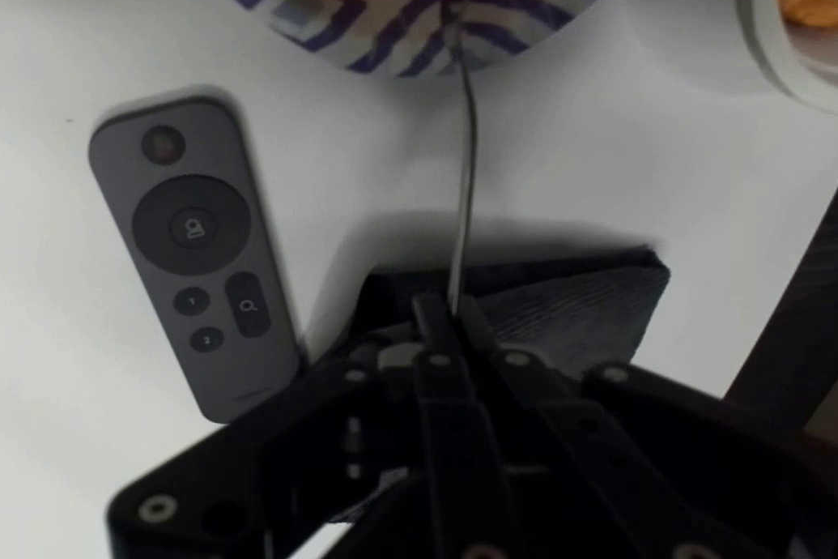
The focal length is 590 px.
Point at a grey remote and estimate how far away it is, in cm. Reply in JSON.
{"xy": [168, 152], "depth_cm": 18.5}
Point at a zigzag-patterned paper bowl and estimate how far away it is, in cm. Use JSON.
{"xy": [370, 27], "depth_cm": 15.6}
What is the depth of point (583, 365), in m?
0.276
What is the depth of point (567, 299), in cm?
23.2
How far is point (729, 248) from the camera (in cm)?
29.3
